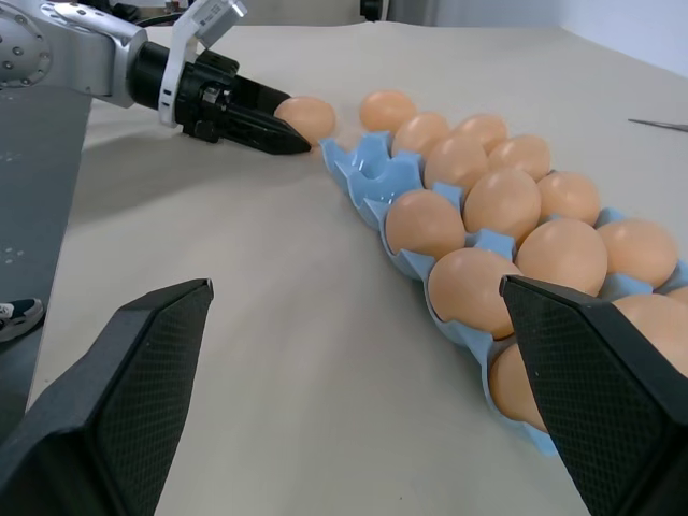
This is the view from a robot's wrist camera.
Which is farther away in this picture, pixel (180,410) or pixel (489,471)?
Farther: pixel (489,471)

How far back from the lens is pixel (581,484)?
Its depth is about 73 mm.

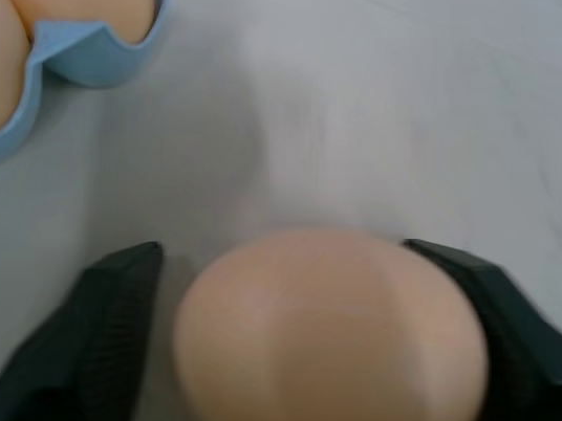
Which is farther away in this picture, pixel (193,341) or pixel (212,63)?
Farther: pixel (212,63)

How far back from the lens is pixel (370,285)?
Its depth is about 65 mm.

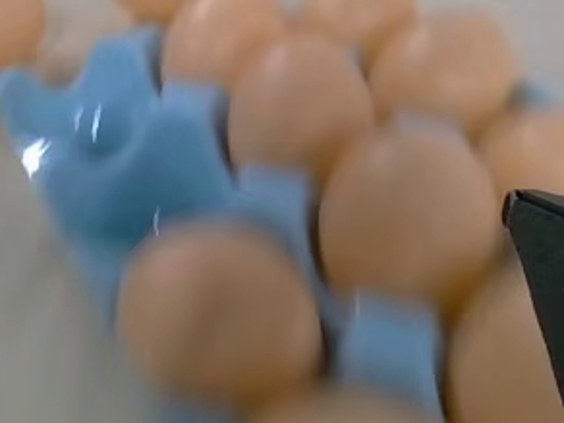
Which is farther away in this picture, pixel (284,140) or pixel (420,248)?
Farther: pixel (284,140)

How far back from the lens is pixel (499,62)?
Its depth is about 225 mm.

